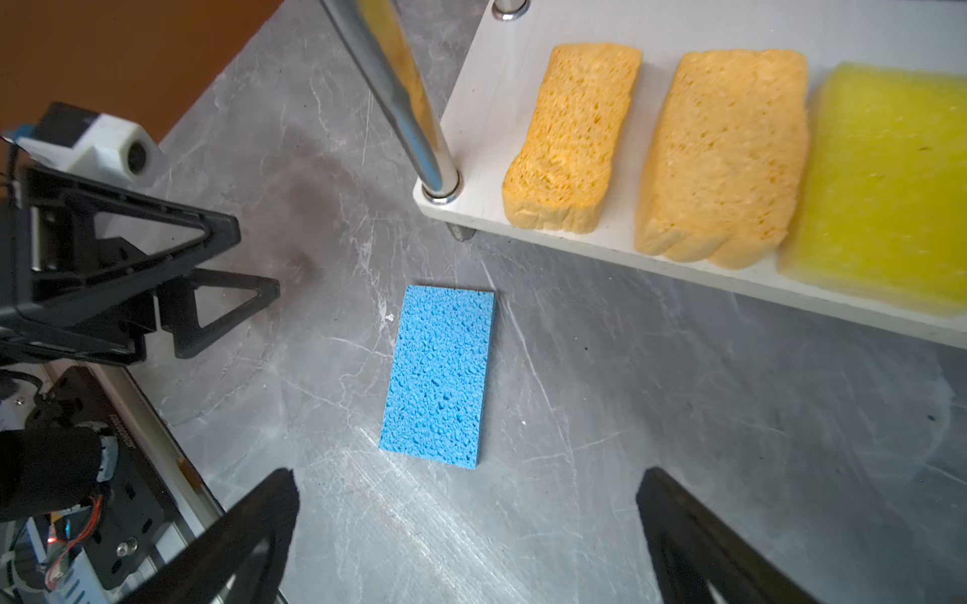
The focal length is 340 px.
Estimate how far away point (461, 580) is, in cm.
23.0
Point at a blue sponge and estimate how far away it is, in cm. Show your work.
Location: (434, 399)
Endpoints: (393, 366), (484, 381)
Apparent span = √((484 − 393)² + (381 − 366)²) = 92 px
Physical span ≈ 7.3 cm
Distance from the camera = focal length × physical span ÷ apparent span = 340 × 7.3 ÷ 92 = 27.0 cm
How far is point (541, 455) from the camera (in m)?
0.240
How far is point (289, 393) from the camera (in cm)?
29.4
